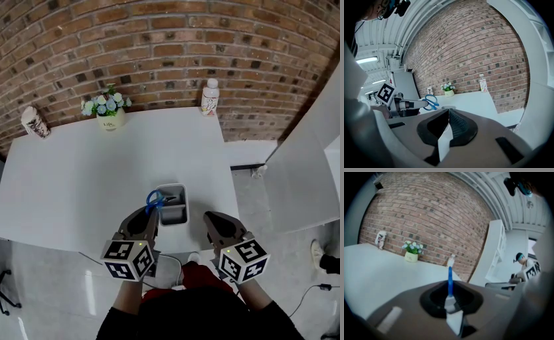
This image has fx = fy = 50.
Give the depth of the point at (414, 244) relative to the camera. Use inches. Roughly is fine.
14
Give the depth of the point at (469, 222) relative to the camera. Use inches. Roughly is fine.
25
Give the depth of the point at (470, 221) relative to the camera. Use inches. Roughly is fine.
25
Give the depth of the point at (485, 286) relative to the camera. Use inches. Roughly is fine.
5
